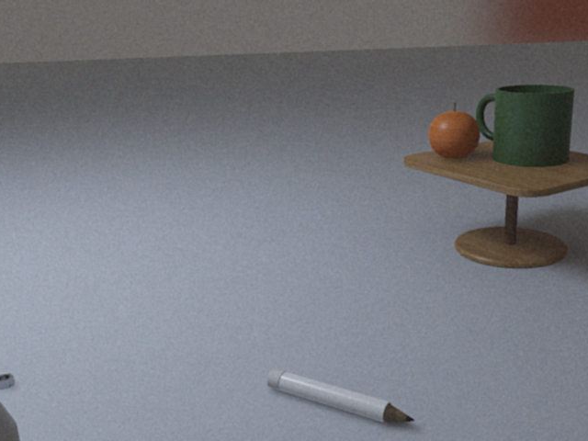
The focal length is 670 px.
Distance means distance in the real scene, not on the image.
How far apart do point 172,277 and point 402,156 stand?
680 mm

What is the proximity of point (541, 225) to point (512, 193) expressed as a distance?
25.0cm

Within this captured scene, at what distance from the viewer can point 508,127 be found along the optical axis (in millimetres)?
738

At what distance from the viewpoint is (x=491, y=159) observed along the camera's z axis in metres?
0.780

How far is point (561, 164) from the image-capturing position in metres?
0.739

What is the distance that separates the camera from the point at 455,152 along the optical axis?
2.526 feet

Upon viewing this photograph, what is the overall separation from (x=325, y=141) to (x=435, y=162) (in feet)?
2.431

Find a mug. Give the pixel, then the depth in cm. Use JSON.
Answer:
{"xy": [529, 124], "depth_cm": 72.2}

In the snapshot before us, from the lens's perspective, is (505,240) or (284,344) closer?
(284,344)

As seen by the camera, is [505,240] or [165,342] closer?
[165,342]

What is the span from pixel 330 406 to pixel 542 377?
0.562 feet

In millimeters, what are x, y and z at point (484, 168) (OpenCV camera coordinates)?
(211, -57, 738)

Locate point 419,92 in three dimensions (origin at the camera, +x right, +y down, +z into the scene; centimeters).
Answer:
(42.6, -43.5, 227.3)

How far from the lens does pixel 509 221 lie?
0.784 m

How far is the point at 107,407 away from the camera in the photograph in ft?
1.698

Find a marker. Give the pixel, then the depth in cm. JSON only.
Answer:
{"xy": [335, 397], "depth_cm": 49.3}

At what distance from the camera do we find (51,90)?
2.780m

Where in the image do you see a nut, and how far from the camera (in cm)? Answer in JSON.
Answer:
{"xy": [5, 381], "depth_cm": 55.0}

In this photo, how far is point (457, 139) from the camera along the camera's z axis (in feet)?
2.496
